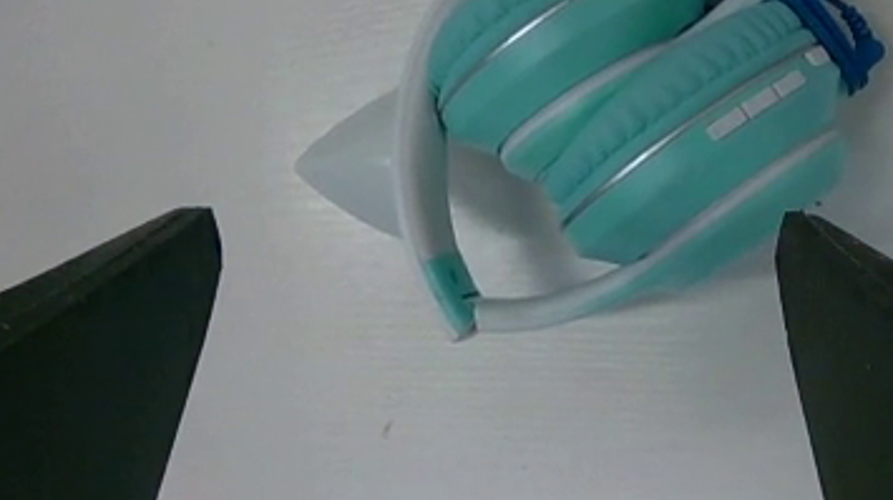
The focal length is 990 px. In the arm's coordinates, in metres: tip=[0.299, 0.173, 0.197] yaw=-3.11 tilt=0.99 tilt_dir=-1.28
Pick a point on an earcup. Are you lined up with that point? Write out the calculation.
Earcup: pixel (728, 116)
Spot straight below the gripper: (667, 215)
Offset right in the picture ~ 0.016 m
Offset up in the picture ~ 0.025 m
Picture right, in the arm's axes = (cos(yaw), sin(yaw)) = (cos(-3.11), sin(-3.11)) = (-1.000, -0.032)
Picture up, in the arm's axes = (-sin(yaw), cos(yaw)) = (0.032, -1.000)
Move = offset right * picture right + offset up * picture up = 0.016 * (-1.000, -0.032) + 0.025 * (0.032, -1.000) = (-0.015, -0.026) m
Target = tip + move = (0.299, 0.173) + (-0.015, -0.026) = (0.284, 0.147) m
Length of the move = sqrt((-0.015)**2 + (-0.026)**2) = 0.030 m
Lined up (within 0.02 m)? 0.030 >= 0.02, so no
